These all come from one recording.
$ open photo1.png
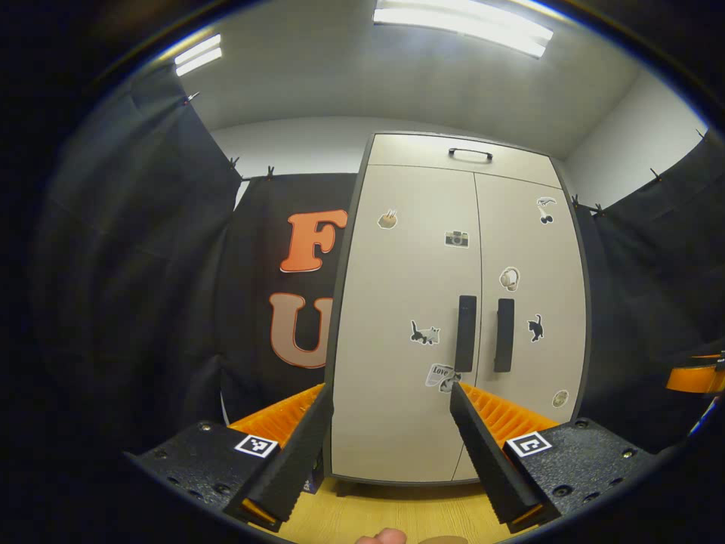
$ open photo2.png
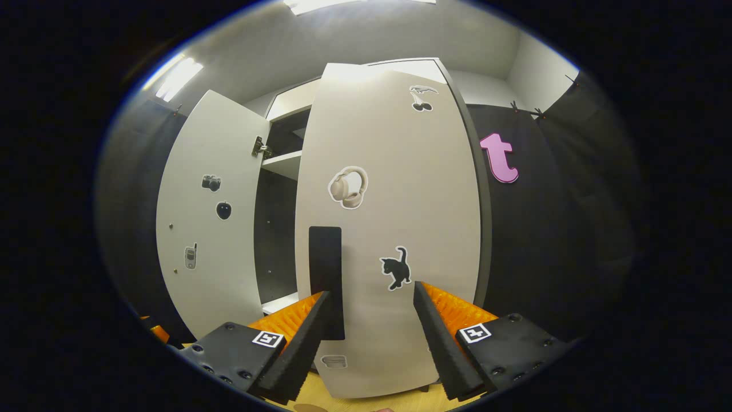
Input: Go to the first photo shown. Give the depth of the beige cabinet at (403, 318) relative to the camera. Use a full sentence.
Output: In camera coordinates, the beige cabinet at (403, 318) has a depth of 15.7 inches.
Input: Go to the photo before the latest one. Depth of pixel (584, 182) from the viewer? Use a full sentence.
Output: The distance between the camera and pixel (584, 182) comes out to 50.4 inches.
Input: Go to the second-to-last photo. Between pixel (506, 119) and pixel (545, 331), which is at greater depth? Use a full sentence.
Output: Of pixel (506, 119) and pixel (545, 331), the one farther from the camera is pixel (506, 119).
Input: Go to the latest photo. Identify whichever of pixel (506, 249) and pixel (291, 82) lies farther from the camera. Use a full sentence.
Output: Of pixel (506, 249) and pixel (291, 82), the one with the larger depth is pixel (291, 82).
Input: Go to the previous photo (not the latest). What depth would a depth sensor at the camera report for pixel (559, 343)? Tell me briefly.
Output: Measured from the camera, pixel (559, 343) is 13.0 inches away.
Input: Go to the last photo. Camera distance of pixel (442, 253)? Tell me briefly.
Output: Pixel (442, 253) sits 8.8 inches from the camera.
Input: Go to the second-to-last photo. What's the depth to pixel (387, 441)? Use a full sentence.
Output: The estimated depth of pixel (387, 441) from the camera is 13.0 inches.
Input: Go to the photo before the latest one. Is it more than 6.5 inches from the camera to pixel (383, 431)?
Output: Yes.
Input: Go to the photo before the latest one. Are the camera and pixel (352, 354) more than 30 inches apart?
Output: No.
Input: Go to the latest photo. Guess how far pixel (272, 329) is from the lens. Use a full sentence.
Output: Seen from the camera, pixel (272, 329) lies at a depth of 3.0 inches.
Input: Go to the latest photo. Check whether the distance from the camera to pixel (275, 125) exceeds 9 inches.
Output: Yes.
